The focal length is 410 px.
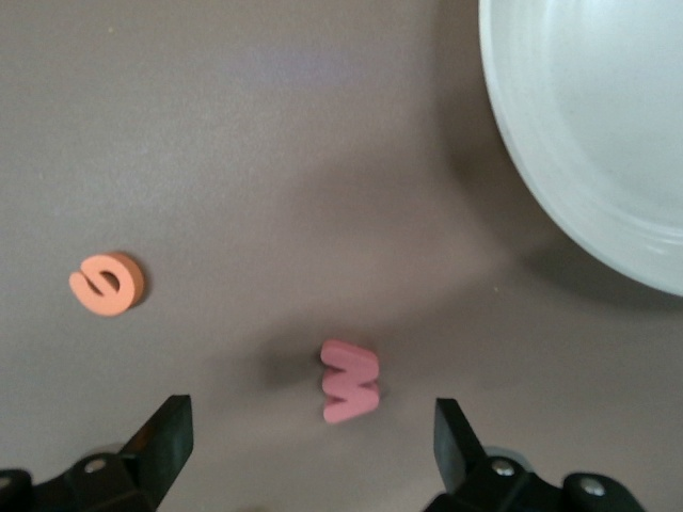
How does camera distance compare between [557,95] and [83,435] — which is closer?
[557,95]

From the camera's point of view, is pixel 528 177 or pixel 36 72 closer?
pixel 528 177

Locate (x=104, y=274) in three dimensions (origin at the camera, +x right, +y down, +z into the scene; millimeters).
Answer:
(-98, 7, 167)

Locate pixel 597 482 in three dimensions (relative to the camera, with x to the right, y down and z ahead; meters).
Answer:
(0.059, 0.053, 0.095)

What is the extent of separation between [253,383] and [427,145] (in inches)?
4.92

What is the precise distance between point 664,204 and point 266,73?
6.21 inches

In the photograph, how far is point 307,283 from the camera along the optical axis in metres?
0.172

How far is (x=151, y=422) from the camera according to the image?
128 mm

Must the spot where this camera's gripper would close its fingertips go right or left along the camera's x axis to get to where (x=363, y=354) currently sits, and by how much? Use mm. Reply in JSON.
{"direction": "right", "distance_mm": 19}

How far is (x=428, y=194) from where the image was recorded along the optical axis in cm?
16.2

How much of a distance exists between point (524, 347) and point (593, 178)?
73mm

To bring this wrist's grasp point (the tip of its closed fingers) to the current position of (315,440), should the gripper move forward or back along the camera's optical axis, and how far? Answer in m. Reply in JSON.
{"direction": "forward", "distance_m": 0.025}

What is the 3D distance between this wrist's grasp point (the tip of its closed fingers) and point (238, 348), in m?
0.044

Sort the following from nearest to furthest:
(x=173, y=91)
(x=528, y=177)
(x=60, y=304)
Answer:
(x=528, y=177)
(x=173, y=91)
(x=60, y=304)

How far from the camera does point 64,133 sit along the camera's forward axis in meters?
0.161

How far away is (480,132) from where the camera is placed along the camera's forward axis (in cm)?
15.6

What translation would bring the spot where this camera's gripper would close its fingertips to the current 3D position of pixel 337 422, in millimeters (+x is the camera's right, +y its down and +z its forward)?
(8, 15, 23)

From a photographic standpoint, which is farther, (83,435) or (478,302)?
(83,435)

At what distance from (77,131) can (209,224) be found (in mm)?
62

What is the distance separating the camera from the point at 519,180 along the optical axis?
160mm

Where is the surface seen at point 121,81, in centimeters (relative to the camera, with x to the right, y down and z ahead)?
(-8.5, -6.7, 15.6)

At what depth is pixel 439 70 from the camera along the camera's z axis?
152 millimetres

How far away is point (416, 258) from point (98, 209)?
0.131 meters

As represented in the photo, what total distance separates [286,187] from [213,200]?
0.030 m

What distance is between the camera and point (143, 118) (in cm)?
15.9

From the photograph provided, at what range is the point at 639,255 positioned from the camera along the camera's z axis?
14.6cm

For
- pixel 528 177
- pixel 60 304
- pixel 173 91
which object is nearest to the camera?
pixel 528 177
